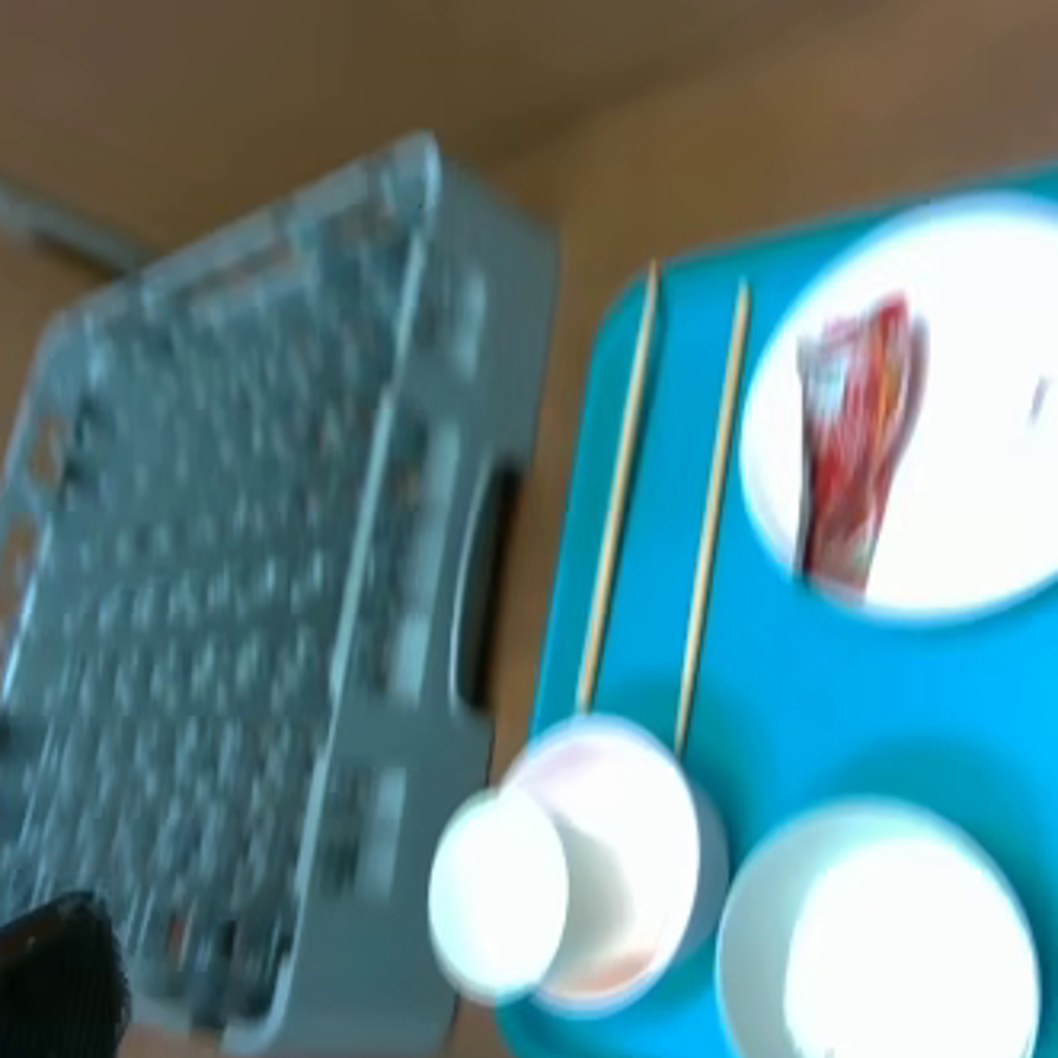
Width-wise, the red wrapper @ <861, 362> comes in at four centimetres.
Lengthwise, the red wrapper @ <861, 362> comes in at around thirteen centimetres.
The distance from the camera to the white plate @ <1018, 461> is forty-three centimetres.
